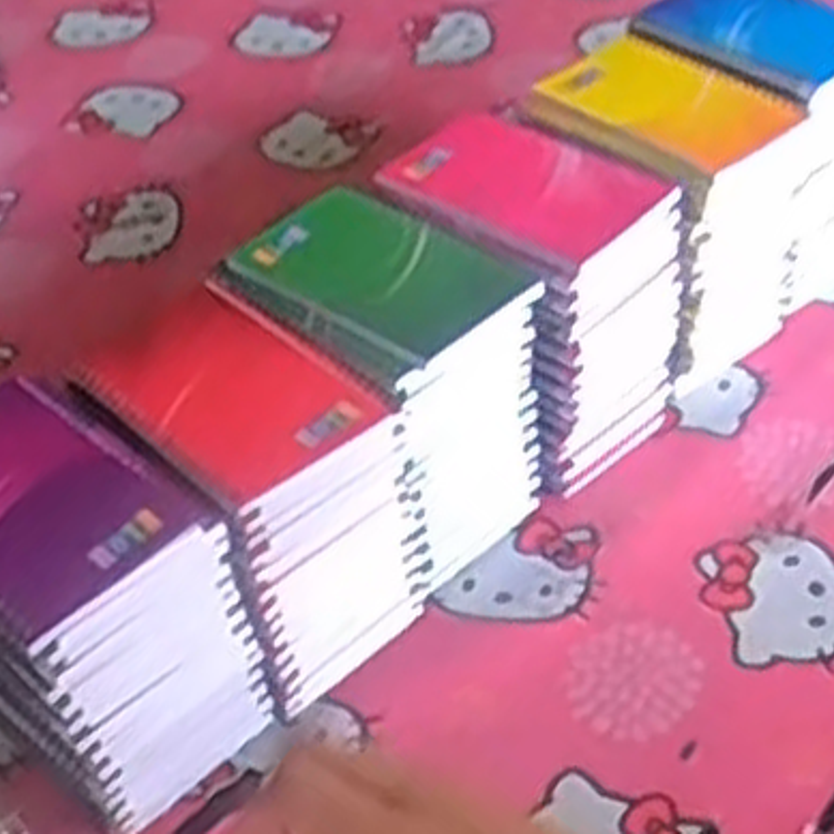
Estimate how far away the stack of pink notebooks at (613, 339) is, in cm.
78.5
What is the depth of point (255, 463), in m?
0.64
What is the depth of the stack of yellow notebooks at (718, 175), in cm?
83.2
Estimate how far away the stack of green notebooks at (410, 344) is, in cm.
74.5
